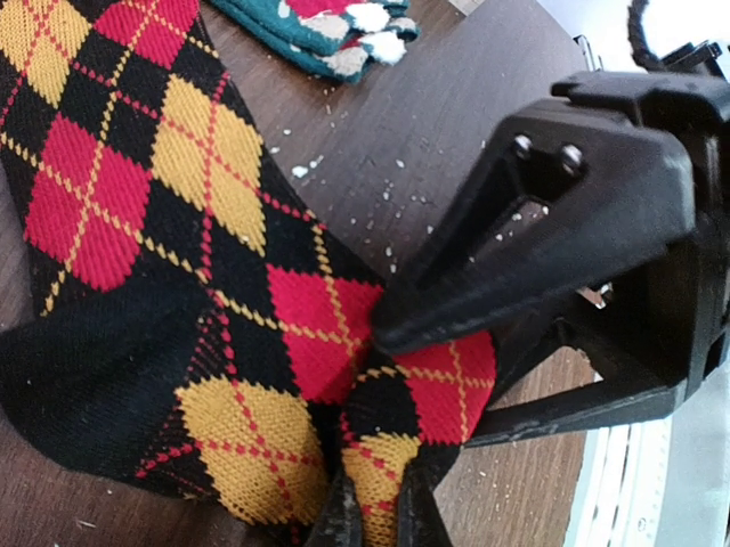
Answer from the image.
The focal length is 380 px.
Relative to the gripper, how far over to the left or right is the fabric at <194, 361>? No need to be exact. left 4 centimetres
